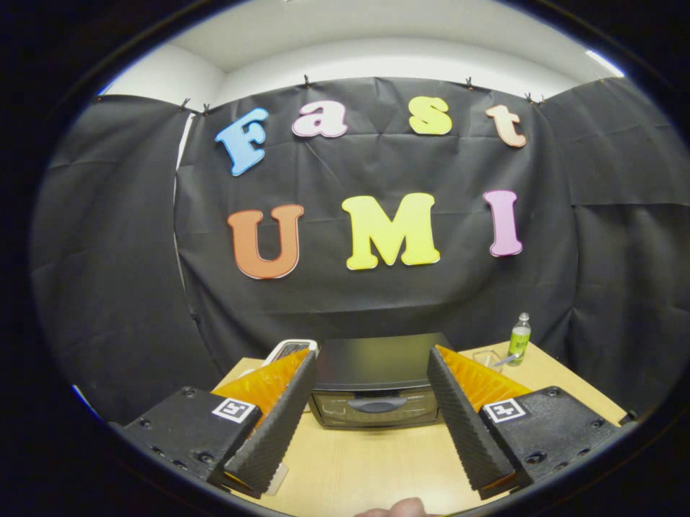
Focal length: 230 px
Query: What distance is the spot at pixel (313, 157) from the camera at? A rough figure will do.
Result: 825 mm
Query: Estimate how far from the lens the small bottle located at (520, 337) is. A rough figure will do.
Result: 495 mm
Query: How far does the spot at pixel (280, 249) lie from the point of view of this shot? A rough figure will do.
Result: 824 mm
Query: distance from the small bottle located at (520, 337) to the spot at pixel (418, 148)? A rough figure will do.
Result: 878 mm
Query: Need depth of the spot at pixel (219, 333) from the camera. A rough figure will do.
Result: 811 mm
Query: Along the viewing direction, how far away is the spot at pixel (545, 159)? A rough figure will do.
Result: 729 mm
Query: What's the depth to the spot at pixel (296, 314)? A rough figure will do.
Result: 814 mm
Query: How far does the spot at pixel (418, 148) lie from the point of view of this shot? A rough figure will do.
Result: 807 mm
